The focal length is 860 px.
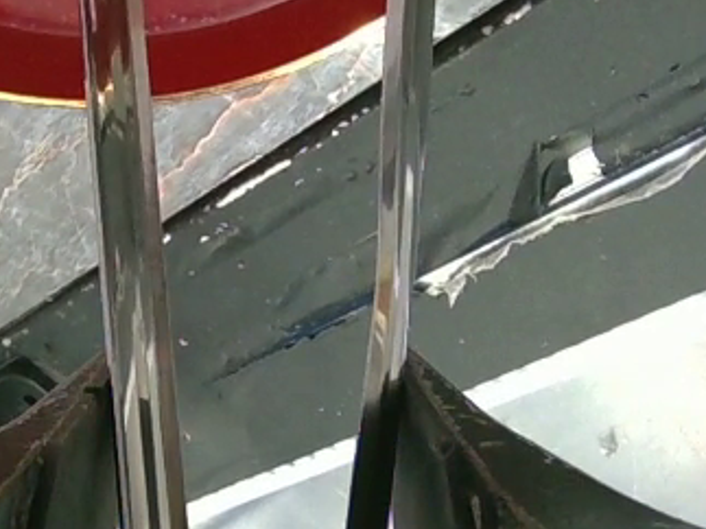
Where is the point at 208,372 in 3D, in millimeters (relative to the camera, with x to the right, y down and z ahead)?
(-57, 42, 331)

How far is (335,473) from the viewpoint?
14.32 inches

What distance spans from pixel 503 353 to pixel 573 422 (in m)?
0.045

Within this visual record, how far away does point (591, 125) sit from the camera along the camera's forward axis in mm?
254

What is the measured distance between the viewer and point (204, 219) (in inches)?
11.38

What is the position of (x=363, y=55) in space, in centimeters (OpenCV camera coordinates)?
(0.3, -6.0, 24.8)

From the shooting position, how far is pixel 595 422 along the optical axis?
32.8 centimetres

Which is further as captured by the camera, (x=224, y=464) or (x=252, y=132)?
(x=224, y=464)

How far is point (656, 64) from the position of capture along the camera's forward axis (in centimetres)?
24.1

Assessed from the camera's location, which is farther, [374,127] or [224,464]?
[224,464]

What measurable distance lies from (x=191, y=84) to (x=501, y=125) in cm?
9.1

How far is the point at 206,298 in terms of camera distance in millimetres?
310

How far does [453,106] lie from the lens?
0.254 m

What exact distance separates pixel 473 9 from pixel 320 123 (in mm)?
57

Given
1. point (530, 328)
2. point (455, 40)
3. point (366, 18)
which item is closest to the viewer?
point (366, 18)

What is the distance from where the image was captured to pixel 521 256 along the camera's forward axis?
281 mm

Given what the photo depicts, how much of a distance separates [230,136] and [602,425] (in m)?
0.175

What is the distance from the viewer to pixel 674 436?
12.92 inches

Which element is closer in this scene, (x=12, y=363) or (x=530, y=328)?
(x=530, y=328)

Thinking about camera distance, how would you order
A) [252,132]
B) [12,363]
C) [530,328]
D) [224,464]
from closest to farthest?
[252,132], [530,328], [12,363], [224,464]

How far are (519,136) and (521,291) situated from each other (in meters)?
0.057

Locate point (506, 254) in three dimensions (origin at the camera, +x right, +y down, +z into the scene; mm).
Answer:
(48, -3, 281)

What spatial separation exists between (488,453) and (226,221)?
20.1cm
